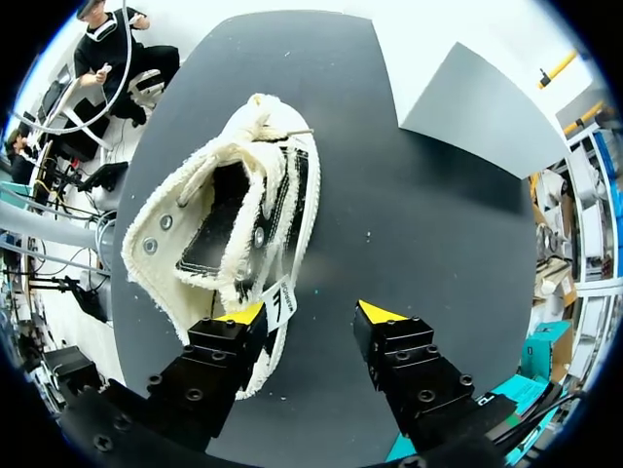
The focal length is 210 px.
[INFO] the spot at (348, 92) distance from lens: 22cm
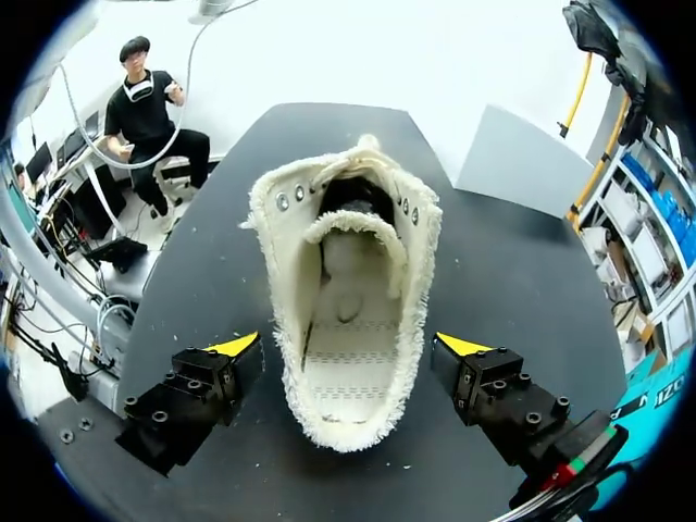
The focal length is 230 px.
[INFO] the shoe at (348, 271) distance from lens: 18cm
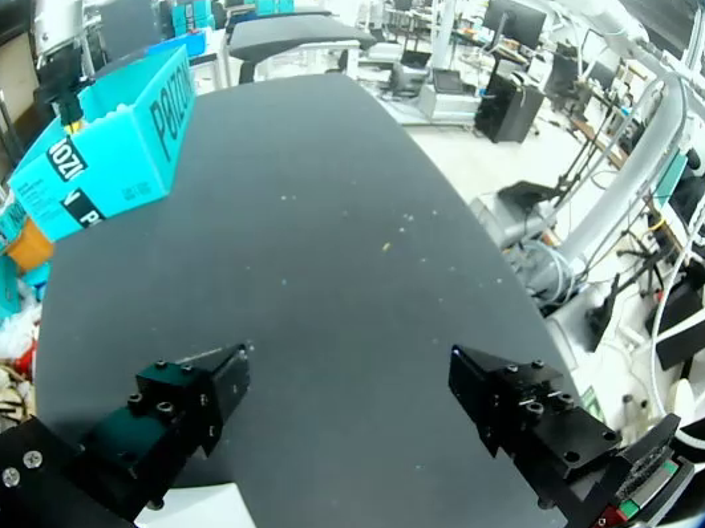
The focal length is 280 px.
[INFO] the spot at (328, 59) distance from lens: 261cm
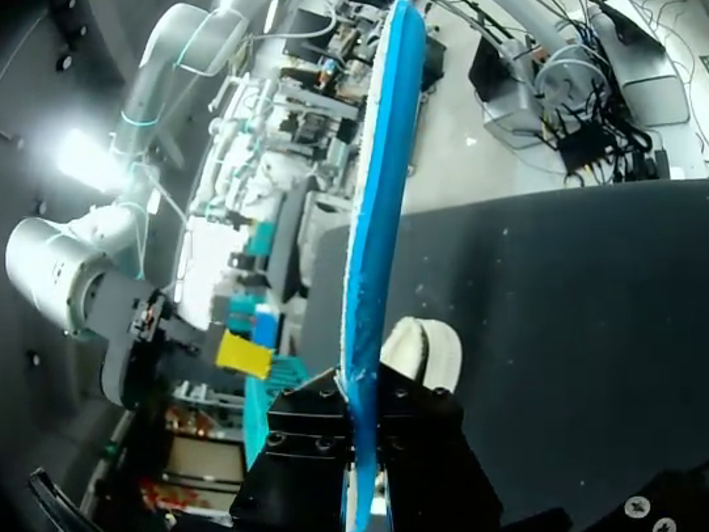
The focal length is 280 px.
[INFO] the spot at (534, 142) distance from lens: 81cm
